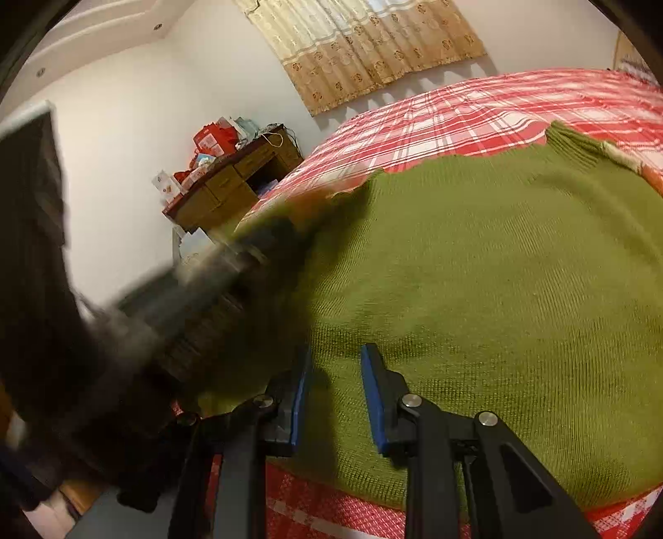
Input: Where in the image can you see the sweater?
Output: (498, 270)
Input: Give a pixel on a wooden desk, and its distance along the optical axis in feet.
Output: (236, 182), 5.0 ft
